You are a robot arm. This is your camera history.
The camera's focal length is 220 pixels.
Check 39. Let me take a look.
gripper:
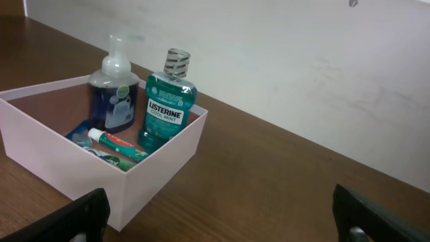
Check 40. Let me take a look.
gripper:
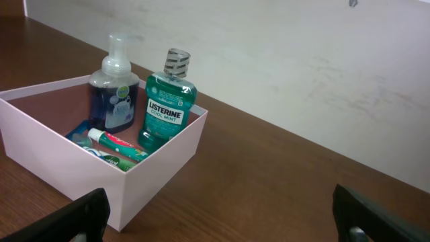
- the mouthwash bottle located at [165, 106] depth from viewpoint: 12.7 inches
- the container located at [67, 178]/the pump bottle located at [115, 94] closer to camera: the container
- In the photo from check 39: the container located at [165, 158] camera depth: 10.6 inches
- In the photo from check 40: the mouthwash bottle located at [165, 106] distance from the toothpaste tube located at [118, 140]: 3.9 inches
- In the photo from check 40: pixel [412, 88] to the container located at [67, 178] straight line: 26.1 inches
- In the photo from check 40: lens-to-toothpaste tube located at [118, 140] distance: 13.7 inches
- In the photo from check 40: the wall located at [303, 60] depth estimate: 21.3 inches
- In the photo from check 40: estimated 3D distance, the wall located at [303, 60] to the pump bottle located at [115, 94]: 17.3 inches
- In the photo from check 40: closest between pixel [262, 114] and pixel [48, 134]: pixel [48, 134]
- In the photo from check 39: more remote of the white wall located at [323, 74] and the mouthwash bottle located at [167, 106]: the white wall
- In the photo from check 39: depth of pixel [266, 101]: 24.1 inches
